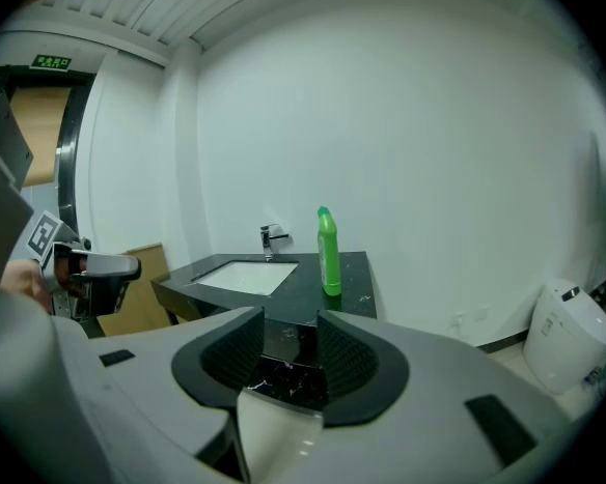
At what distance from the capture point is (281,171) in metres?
0.757

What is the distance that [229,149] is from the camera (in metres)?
0.814

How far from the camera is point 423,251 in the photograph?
642mm

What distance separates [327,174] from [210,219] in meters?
0.827

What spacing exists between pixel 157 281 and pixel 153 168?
0.875 m

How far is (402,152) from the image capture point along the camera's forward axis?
0.572 meters

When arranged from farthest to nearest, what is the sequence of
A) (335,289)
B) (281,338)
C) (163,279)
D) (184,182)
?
(184,182) → (163,279) → (335,289) → (281,338)

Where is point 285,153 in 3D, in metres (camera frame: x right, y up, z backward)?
(-0.083, 0.448, -0.727)

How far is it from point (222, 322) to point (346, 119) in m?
0.843

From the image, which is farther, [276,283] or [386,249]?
[386,249]

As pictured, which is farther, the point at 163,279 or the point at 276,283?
the point at 163,279

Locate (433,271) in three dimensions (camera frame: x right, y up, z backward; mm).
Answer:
(630, -145, -644)

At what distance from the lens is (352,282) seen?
0.458 meters

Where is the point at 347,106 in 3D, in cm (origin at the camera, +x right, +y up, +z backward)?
(21.7, 63.2, -58.2)

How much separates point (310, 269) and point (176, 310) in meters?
0.595

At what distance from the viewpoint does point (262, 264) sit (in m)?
0.776

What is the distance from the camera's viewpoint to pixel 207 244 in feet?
3.257

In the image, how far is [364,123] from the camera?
58.5cm

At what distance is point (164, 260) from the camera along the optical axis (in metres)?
0.929

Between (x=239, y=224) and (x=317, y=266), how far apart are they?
0.571 metres

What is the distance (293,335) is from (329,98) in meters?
0.952

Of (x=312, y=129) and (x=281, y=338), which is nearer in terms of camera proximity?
(x=281, y=338)

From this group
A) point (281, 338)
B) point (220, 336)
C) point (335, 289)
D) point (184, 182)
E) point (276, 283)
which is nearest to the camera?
point (220, 336)
